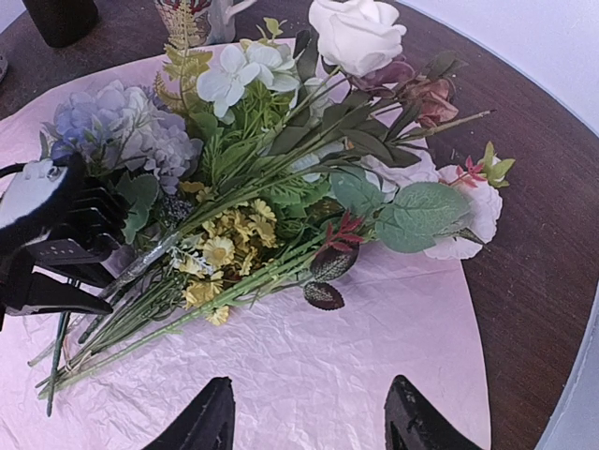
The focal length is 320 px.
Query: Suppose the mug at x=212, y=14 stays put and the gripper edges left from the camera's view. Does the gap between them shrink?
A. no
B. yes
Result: B
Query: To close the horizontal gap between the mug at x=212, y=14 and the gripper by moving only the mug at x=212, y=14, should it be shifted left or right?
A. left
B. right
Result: B
